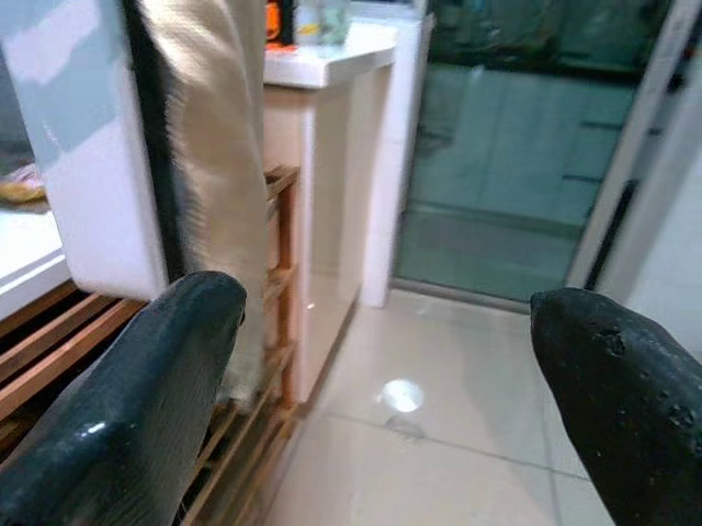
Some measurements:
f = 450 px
Depth reading at the point at column 114, row 140?
a: 0.058 m
b: 0.265 m
c: 0.566 m
d: 0.124 m
b
Depth reading at the point at column 3, row 375?
a: 0.288 m
b: 0.135 m
a
Depth reading at the point at column 611, row 396?
a: 0.159 m
b: 0.073 m
b
Depth reading at the point at column 36, row 239?
a: 0.187 m
b: 0.377 m
b
Depth reading at the point at column 580, row 388?
a: 0.053 m
b: 0.081 m
b
